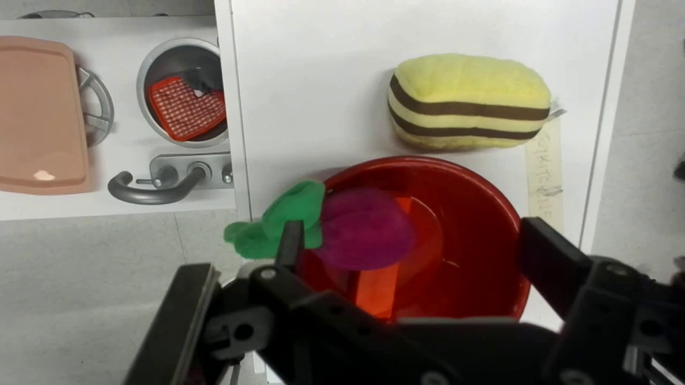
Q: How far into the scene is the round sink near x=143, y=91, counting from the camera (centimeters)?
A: 58.9cm
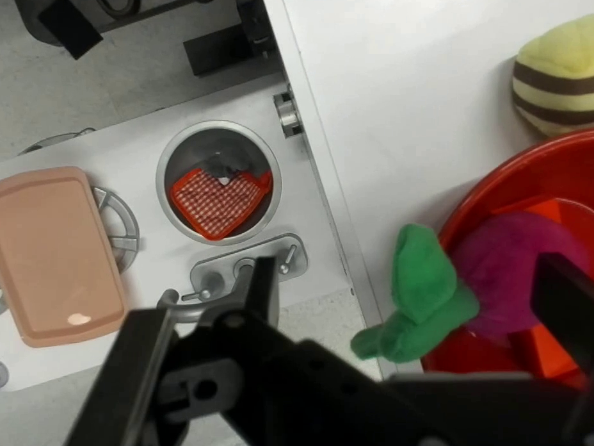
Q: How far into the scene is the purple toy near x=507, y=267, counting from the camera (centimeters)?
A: 18.6cm
